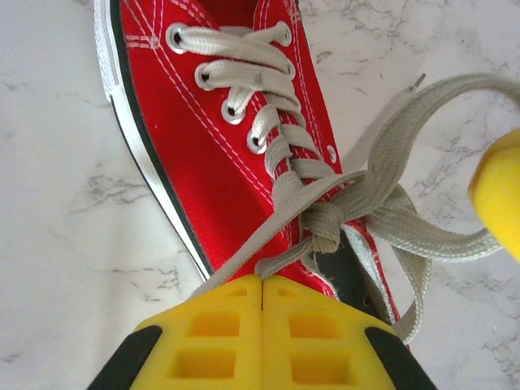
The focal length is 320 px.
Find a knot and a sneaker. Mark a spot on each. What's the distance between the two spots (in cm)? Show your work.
Knot: pixel (322, 218), depth ≈ 8.9 cm
Sneaker: pixel (210, 83), depth ≈ 11.7 cm
Gap in the image plane ≈ 5.9 cm
Depth gap = 11.7 − 8.9 = 2.8 cm
Distance = √(gap in the image plane² + depth gap²) = √(5.9² + 2.8²) = 6.5 cm
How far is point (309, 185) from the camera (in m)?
0.095
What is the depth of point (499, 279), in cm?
25.2
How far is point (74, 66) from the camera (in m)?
0.131
